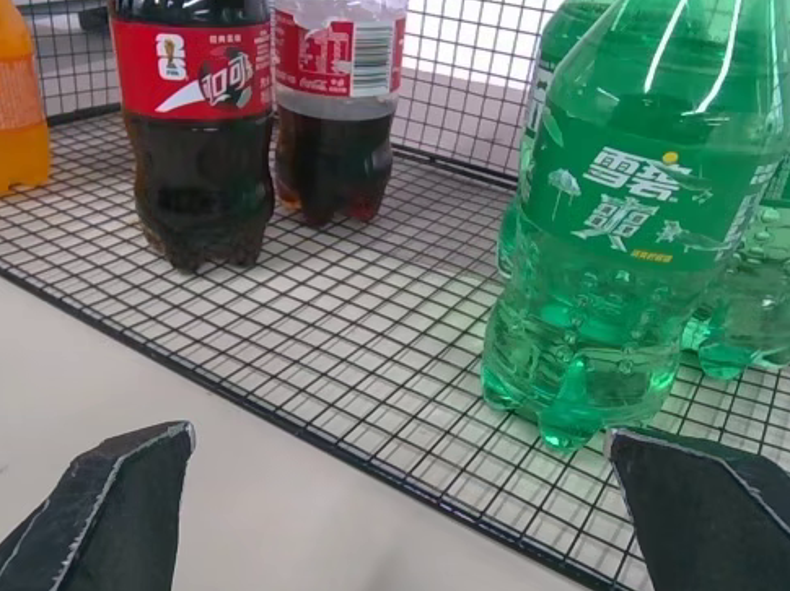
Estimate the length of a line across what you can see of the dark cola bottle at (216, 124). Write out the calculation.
Real span ≈ 5.9 cm
Endpoints: (125, 126), (270, 124)
Apparent span = √((270 − 125)² + (126 − 124)²) = 145 px
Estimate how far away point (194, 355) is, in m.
0.240
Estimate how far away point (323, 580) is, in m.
0.168
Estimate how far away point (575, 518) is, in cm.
19.2
